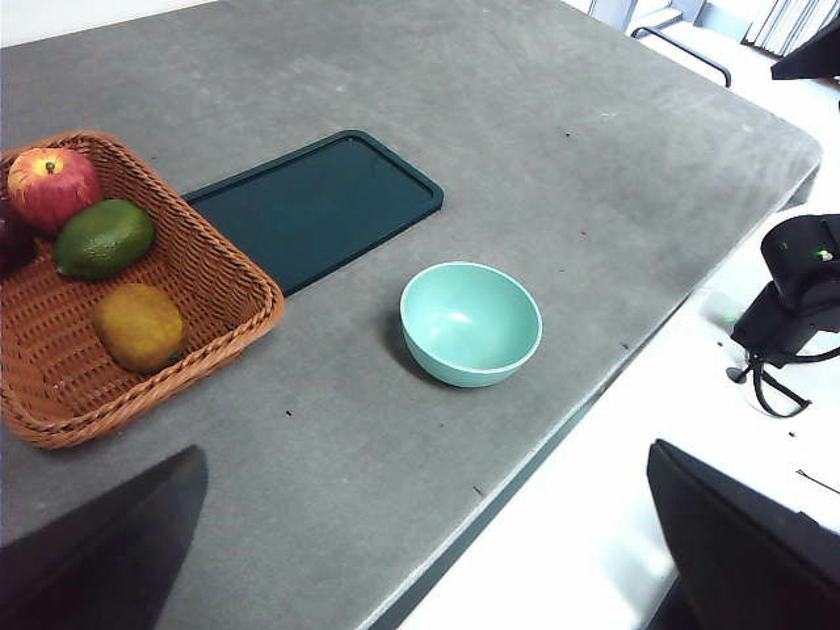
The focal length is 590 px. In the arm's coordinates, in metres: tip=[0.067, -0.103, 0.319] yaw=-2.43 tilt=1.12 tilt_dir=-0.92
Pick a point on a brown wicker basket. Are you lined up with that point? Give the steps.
Brown wicker basket: pixel (68, 394)
Where the gripper would land if it went straight down: below the image
Error right in the image: about -0.233 m
Error up in the image: about 0.194 m
Image right, in the arm's axes = (cos(yaw), sin(yaw)) = (cos(-2.43), sin(-2.43)) = (-0.757, -0.653)
Image up, in the arm's axes = (-sin(yaw), cos(yaw)) = (0.653, -0.757)
Move = error right * image right + error up * image up = -0.233 * (-0.757, -0.653) + 0.194 * (0.653, -0.757) = (0.303, 0.005) m
New position = tip + move = (0.067, -0.103) + (0.303, 0.005) = (0.370, -0.098) m
Distance to move = sqrt(0.303^2 + 0.005^2) = 0.303 m
Lined up (within 0.02 m)? 0.303 >= 0.02, so no
